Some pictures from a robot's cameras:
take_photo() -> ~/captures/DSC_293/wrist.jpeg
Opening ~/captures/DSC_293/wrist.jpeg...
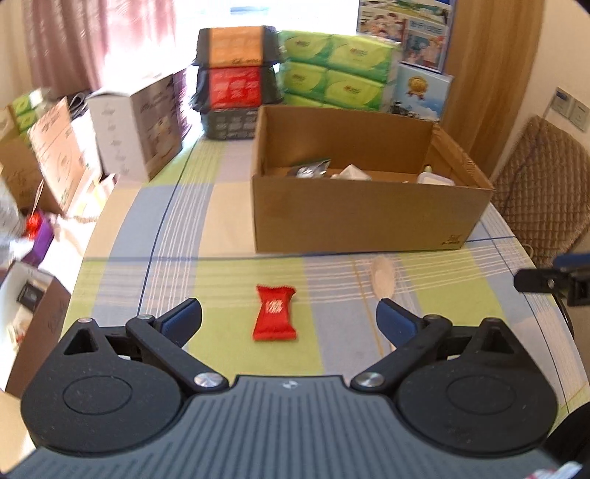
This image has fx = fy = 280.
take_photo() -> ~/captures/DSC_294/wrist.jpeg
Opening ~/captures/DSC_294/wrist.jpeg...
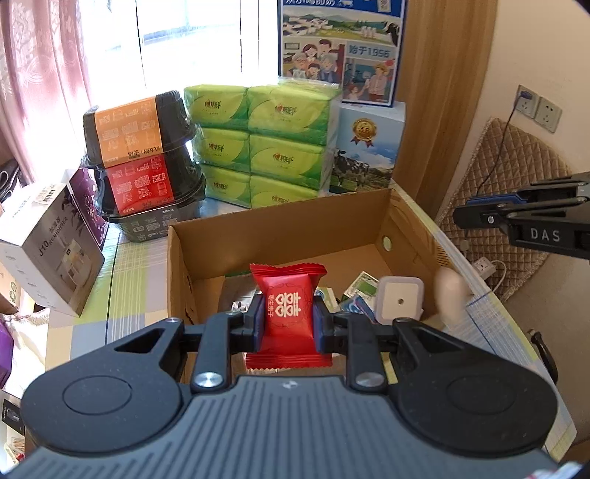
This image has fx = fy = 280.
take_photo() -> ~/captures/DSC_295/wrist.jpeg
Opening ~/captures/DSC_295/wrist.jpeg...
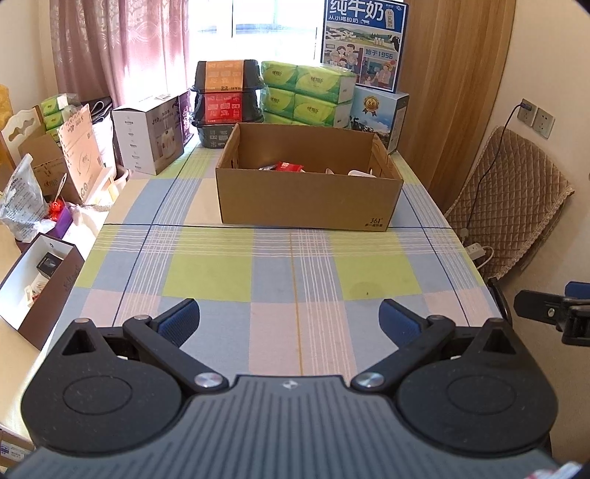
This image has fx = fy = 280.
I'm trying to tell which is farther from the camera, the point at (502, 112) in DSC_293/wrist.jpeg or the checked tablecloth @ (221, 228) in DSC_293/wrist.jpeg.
point at (502, 112) in DSC_293/wrist.jpeg

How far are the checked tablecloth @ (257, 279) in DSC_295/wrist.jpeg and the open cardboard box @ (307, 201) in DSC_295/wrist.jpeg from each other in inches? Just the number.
6.5

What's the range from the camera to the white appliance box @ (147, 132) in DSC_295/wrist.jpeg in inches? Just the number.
22.3

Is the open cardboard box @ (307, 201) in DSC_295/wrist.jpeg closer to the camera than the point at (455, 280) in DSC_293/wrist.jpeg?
no

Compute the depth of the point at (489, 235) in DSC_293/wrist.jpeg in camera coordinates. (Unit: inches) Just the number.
16.9

